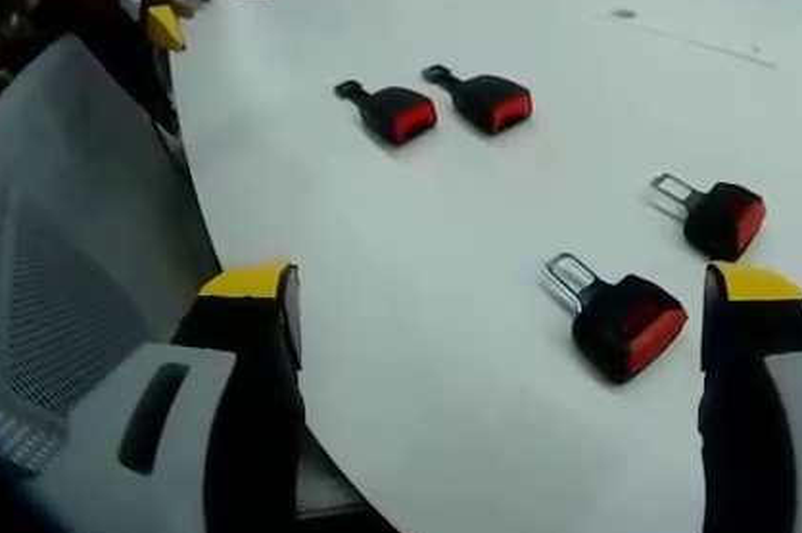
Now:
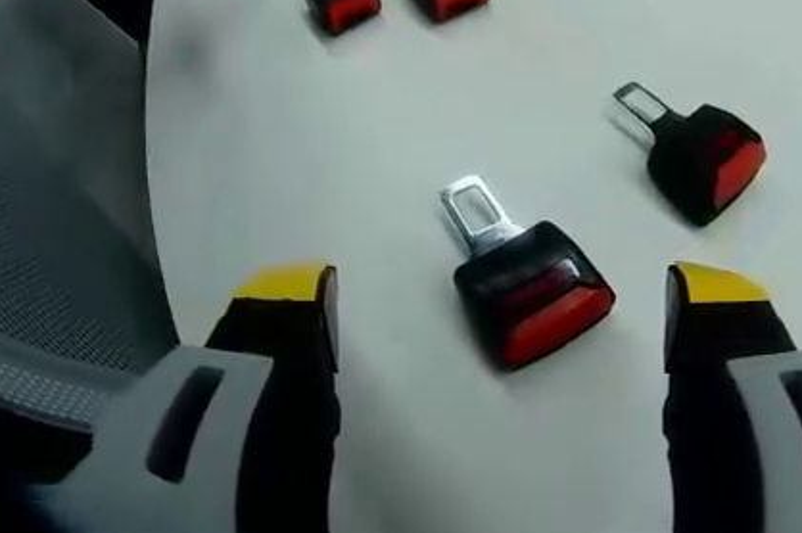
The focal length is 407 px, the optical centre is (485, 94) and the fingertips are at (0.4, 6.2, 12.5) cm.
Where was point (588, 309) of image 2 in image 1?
[671, 327]
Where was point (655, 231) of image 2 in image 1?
[695, 274]
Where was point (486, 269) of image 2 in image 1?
[601, 310]
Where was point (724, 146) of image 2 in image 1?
[739, 210]
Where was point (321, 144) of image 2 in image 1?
[416, 238]
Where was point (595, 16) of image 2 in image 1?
[618, 122]
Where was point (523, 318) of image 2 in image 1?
[633, 337]
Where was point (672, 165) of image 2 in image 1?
[702, 229]
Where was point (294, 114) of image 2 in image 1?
[380, 214]
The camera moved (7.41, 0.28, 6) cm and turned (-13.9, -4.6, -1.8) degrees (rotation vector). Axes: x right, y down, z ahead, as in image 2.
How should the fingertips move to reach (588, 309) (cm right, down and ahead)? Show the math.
In image 1: (671, 327)
Lens distortion: too large to triangulate
Depth by eye ≈ 13.0 cm
Right of the camera ≈ 3.7 cm
Down from the camera ≈ 7.8 cm
From the fingertips = (right, down, depth) − fingertips = (3.7, 7.8, 13.0) − (0.4, 6.2, 12.5) = (3.3, 1.6, 0.5) cm
Would the fingertips close on that exact spot? maybe
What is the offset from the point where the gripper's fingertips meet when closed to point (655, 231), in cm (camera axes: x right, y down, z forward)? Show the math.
In image 1: (695, 274)
Lens distortion: too large to triangulate
Depth by eye ≈ 17.7 cm
Right of the camera ≈ 8.2 cm
Down from the camera ≈ 6.6 cm
From the fingertips = (right, down, depth) − fingertips = (8.2, 6.6, 17.7) − (0.4, 6.2, 12.5) = (7.8, 0.4, 5.2) cm
Would the fingertips close on that exact spot? no
